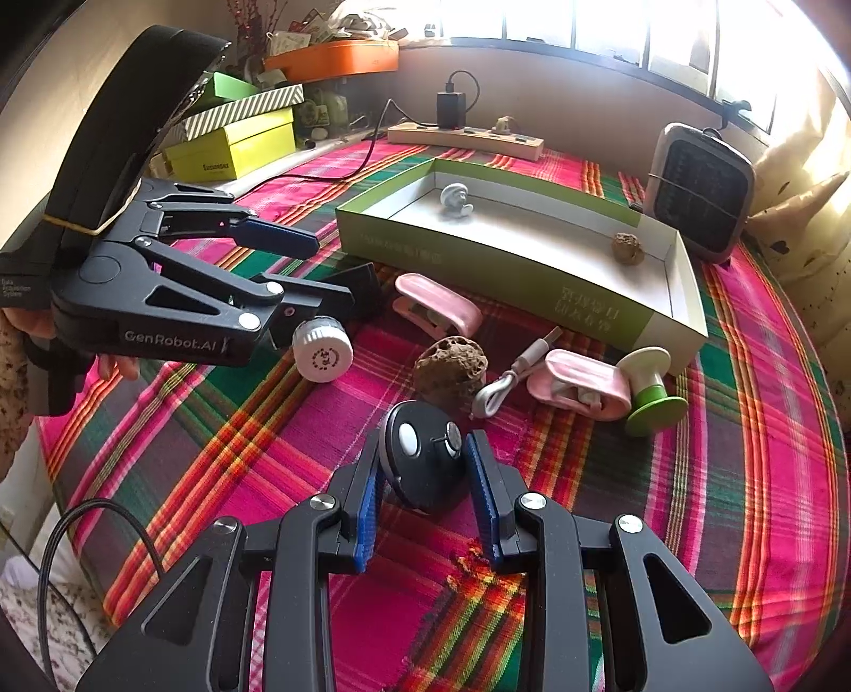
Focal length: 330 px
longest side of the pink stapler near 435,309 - 4.5 cm
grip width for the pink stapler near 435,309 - 2.5 cm
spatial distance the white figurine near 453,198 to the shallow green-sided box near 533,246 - 8.0 cm
